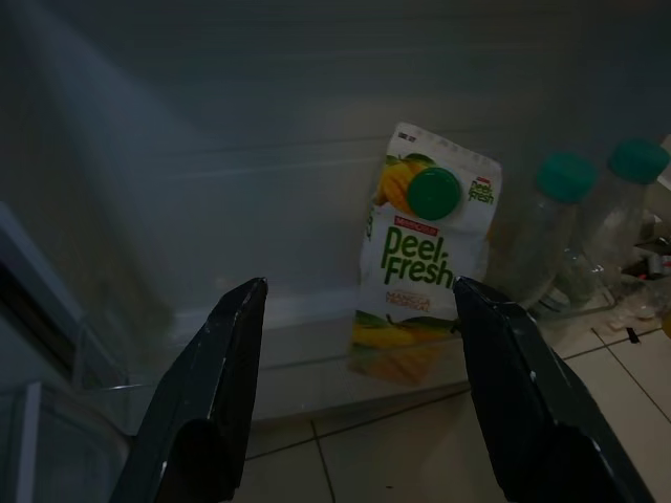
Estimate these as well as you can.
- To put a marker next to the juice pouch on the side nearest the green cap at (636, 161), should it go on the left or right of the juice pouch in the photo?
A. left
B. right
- B. right
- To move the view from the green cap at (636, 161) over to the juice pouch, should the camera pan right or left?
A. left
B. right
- A. left
